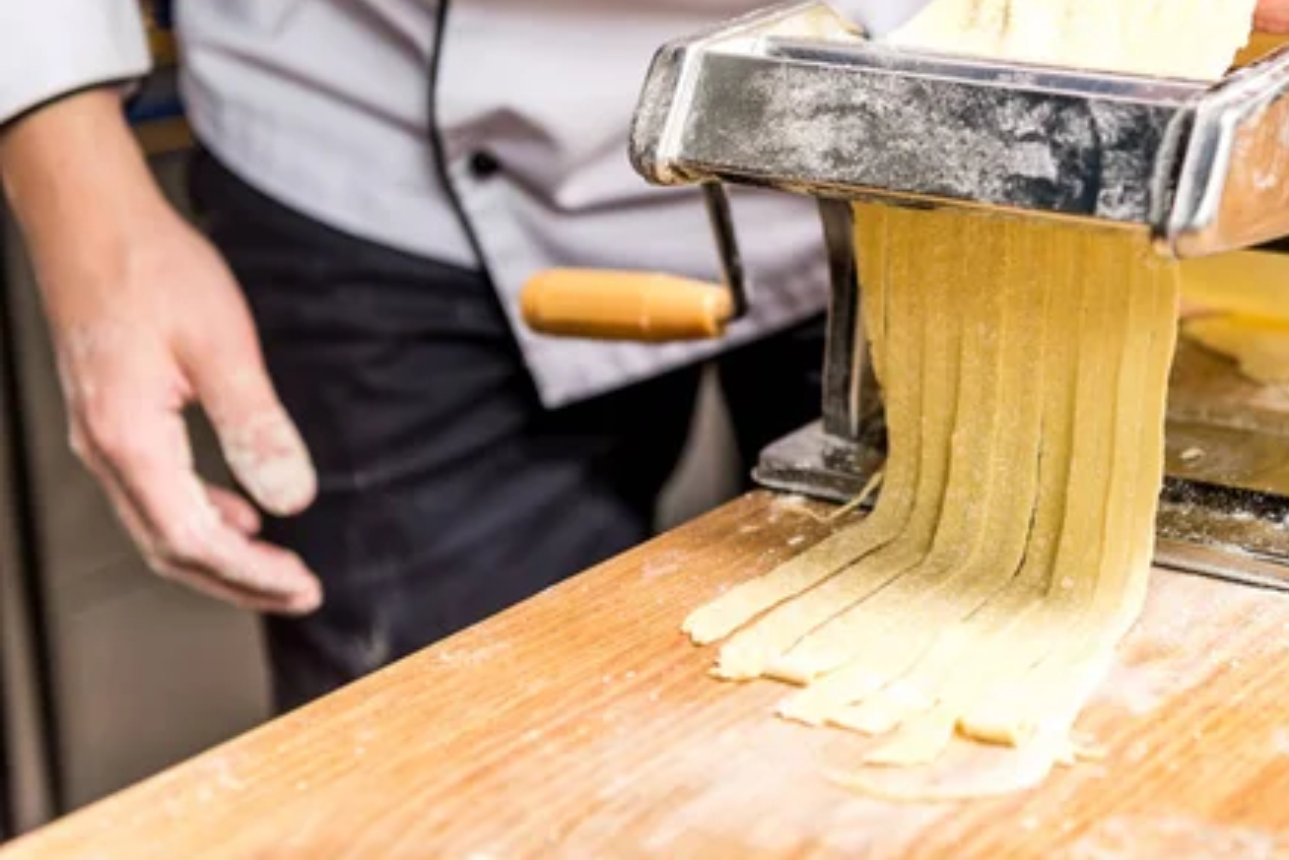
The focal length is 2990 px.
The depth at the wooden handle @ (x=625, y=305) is 85.3 cm.
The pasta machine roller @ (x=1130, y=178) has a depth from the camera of 71.8 cm.
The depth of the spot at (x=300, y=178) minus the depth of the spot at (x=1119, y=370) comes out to 26.4 cm.
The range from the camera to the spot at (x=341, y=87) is 104.1 cm.
